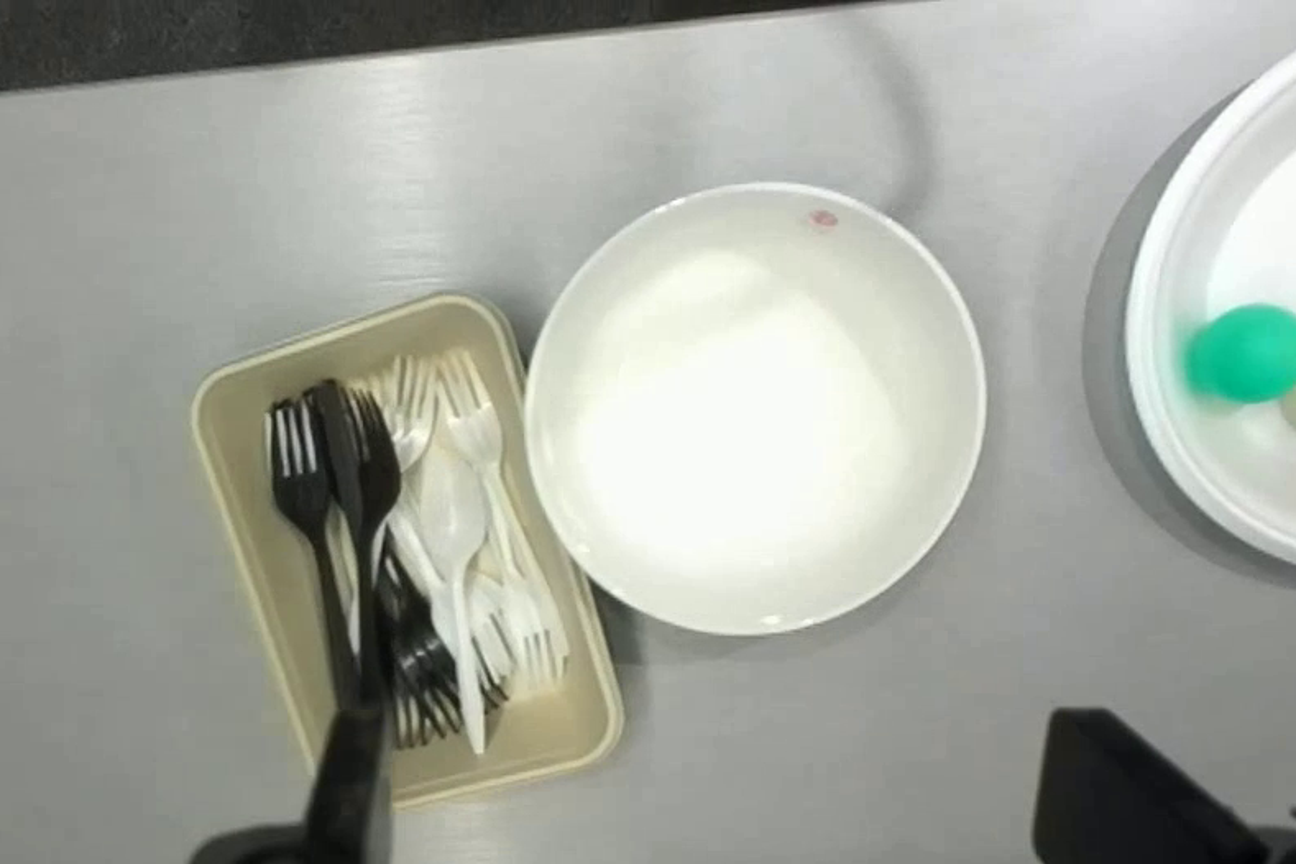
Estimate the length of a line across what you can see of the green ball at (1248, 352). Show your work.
Actual size ≈ 4.0 cm
Opposite edges: (1242, 306), (1255, 403)
Size in pixels = √((1255 − 1242)² + (403 − 306)²) = 98 px
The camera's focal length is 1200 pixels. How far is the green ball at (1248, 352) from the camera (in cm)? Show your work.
Distance = focal length × actual size ÷ size in pixels = 1200 × 4.0 ÷ 98 = 49.0 cm
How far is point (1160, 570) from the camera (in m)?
0.535
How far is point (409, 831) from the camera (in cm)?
62.8
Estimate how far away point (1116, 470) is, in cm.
52.8
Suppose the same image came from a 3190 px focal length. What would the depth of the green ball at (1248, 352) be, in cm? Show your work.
Distance = focal length × actual size ÷ size in pixels = 3190 × 4.0 ÷ 98 = 130.2 cm
